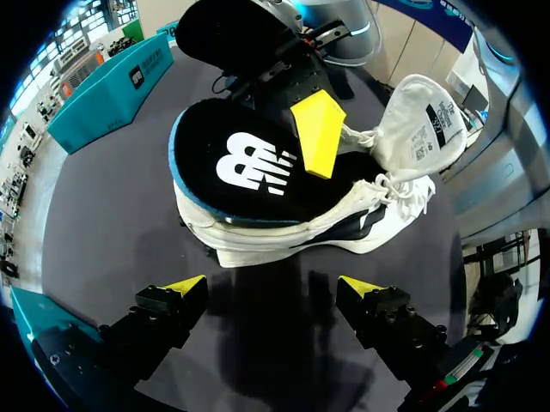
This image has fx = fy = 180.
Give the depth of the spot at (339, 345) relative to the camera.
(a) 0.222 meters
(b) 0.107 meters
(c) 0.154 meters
c
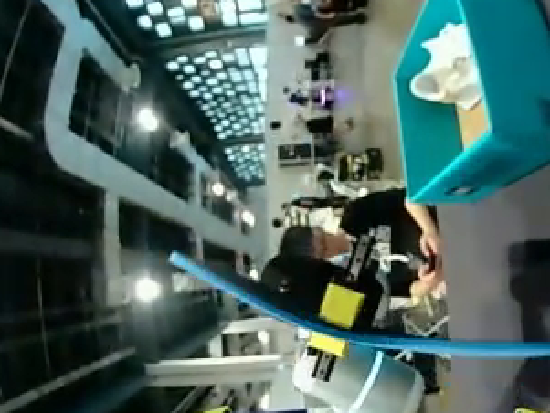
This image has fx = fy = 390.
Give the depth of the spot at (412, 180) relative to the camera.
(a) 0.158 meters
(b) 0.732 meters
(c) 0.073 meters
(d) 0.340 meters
b
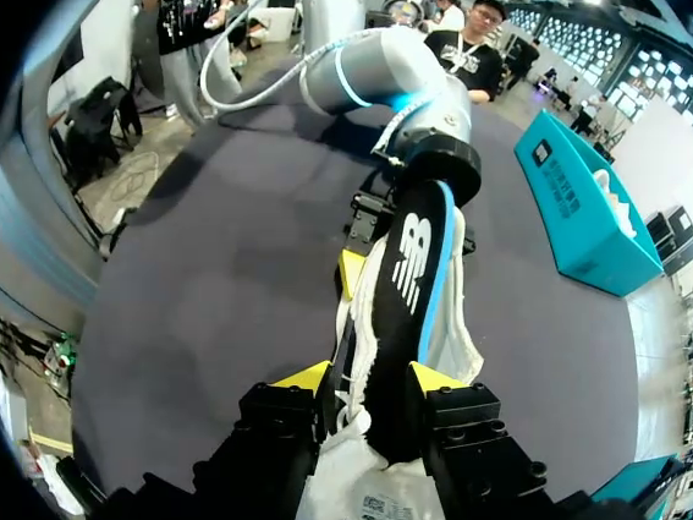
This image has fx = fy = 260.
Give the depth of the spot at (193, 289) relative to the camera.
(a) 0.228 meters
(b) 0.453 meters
a
